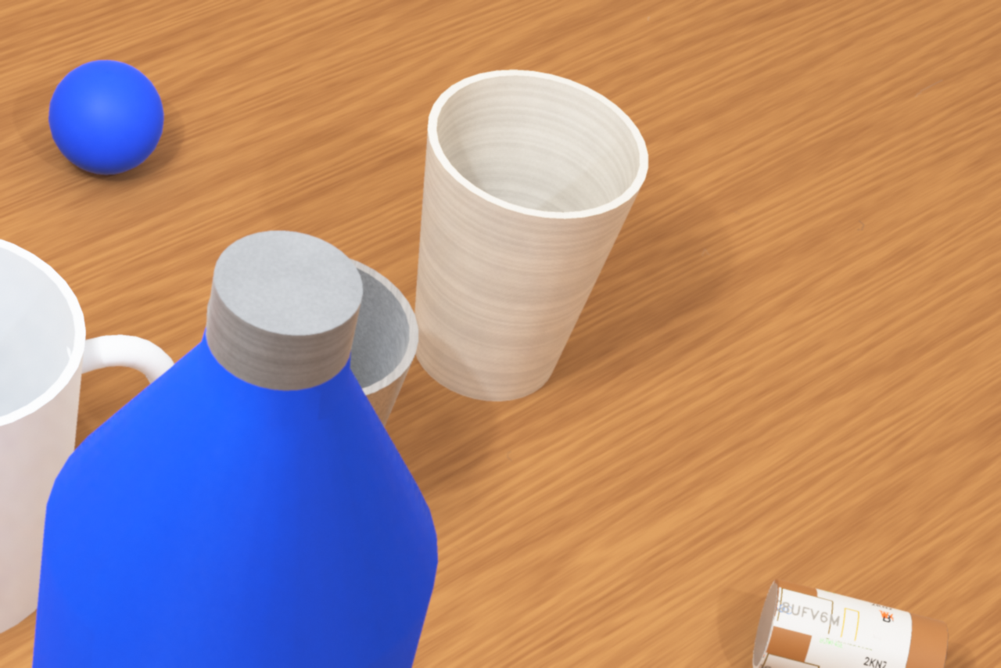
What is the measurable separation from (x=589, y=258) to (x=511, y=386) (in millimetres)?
72

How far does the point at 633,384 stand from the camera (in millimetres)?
918

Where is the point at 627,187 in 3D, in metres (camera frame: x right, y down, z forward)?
(0.046, -0.053, 0.855)

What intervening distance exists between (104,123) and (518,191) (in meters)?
0.163

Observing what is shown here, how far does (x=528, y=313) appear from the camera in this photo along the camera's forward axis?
2.810ft

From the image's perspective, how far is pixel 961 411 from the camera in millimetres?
943

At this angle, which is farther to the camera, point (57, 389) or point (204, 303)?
point (204, 303)

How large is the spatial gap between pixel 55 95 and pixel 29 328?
0.582 ft

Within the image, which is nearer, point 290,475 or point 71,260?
point 290,475

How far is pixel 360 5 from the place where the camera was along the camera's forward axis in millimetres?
1057

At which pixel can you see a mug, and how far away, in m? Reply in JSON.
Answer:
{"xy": [50, 420], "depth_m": 0.722}

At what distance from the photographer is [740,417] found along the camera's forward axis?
91.7 centimetres

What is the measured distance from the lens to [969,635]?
33.82 inches

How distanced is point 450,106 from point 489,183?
0.051m

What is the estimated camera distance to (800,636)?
2.644 feet

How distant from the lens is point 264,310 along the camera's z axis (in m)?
0.464

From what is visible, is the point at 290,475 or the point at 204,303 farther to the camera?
the point at 204,303

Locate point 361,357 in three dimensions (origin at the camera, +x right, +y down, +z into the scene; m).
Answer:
(-0.048, 0.008, 0.821)
